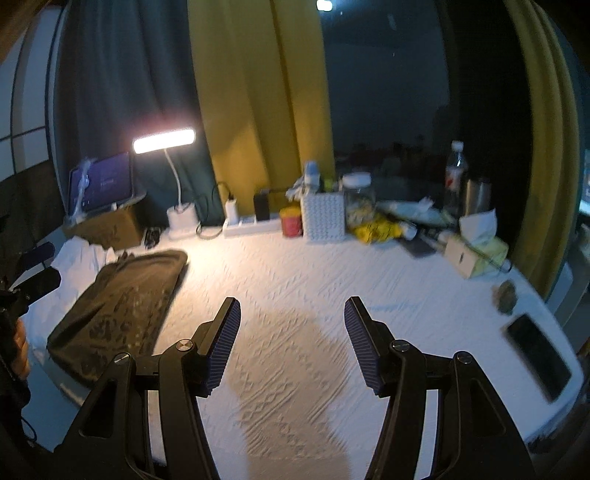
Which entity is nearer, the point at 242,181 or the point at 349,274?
the point at 349,274

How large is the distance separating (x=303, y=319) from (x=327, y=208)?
0.825 feet

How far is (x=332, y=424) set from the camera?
18.4cm

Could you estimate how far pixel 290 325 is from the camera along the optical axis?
0.32 meters

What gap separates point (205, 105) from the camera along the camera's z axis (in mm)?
462

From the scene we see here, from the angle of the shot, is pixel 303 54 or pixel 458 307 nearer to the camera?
pixel 458 307

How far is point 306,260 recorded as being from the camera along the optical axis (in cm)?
47.4

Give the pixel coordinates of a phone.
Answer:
[538, 349]

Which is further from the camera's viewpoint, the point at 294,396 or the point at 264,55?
the point at 264,55

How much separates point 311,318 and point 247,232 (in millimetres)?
334

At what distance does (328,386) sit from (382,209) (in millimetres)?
389

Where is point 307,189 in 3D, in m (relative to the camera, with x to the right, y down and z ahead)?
(0.034, -0.117, 0.508)

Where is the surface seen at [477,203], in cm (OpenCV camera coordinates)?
(41.7, -8.4, 38.4)

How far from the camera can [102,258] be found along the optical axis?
0.45m

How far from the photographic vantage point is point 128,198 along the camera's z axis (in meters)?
0.51

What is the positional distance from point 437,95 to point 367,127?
15.55 inches

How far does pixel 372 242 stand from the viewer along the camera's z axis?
1.615ft

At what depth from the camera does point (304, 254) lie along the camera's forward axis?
49.2cm
